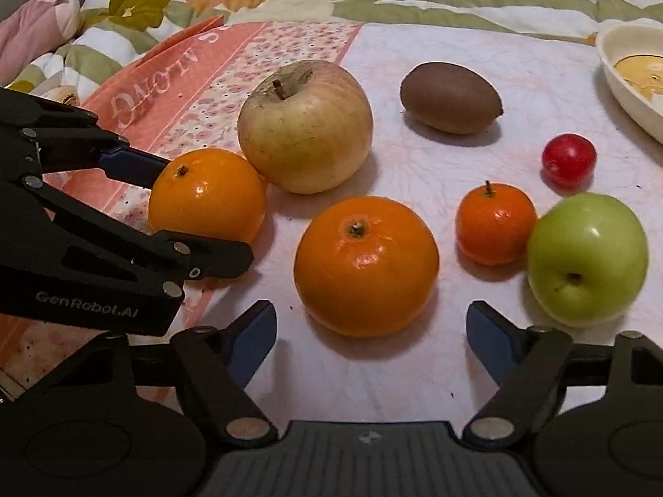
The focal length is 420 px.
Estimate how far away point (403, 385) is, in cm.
15.6
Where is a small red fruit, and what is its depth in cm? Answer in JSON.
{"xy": [568, 157], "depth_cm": 20.5}
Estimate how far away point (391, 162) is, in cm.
24.3
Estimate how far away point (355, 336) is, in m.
0.160
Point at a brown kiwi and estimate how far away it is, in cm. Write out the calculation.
Location: (447, 97)
Edge pixels: (404, 79), (496, 118)
Size in pixels = √((496 − 404)² + (118 − 79)²) = 100 px
Actual size ≈ 6.1 cm
Distance = focal length × actual size / size in pixels = 420 × 6.1 / 100 = 25.6 cm
